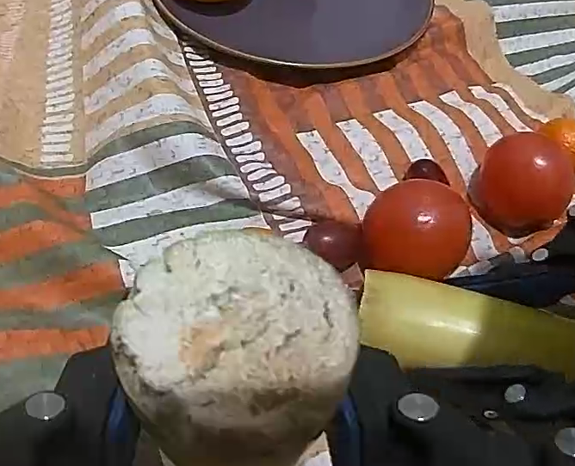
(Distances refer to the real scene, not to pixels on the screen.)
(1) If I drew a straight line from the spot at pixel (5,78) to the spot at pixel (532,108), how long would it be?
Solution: About 321 mm.
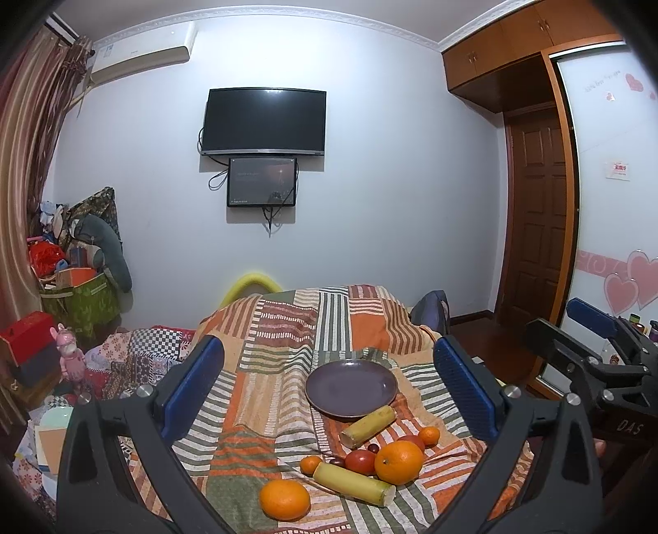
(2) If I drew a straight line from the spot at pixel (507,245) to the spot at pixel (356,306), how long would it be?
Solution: About 1881 mm.
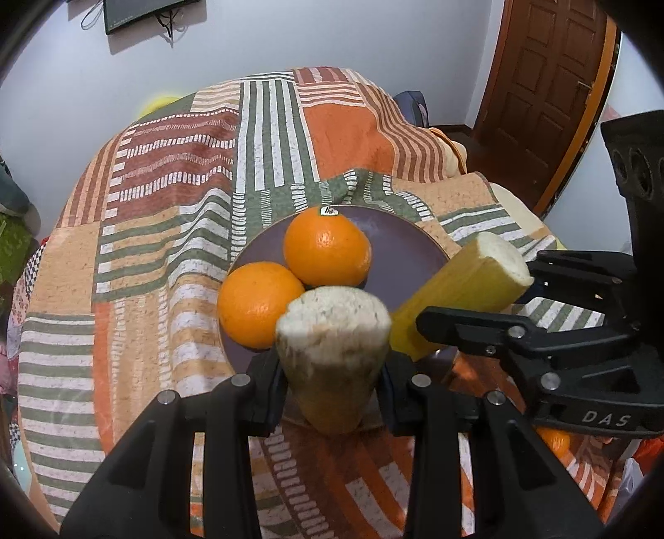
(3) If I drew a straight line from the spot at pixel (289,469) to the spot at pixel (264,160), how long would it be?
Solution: About 330 mm.
